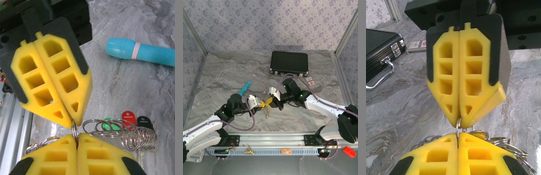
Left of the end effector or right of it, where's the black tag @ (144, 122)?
Right
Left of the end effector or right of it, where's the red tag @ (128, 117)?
Right
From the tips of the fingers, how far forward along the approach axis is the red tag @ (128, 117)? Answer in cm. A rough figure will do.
13 cm
